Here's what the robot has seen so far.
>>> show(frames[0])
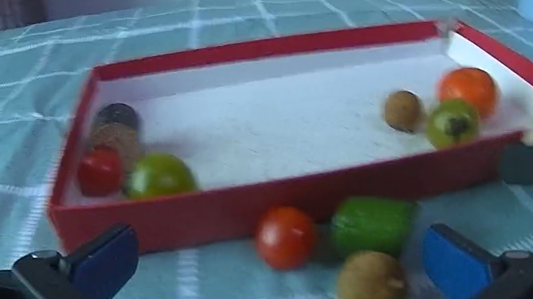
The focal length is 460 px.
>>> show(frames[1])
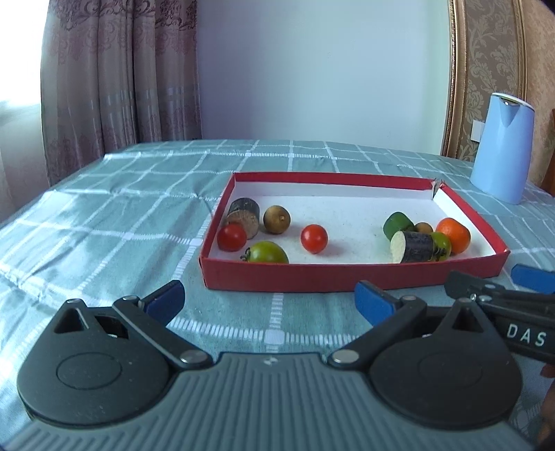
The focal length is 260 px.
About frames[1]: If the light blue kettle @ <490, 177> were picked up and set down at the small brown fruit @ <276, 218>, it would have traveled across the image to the left.
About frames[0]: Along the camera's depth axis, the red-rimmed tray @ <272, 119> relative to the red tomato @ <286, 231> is farther.
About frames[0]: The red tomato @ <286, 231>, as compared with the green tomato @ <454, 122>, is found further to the left in the image.
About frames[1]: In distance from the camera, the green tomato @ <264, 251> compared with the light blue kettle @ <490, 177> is closer.
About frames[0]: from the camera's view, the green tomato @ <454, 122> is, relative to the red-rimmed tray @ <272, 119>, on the right.
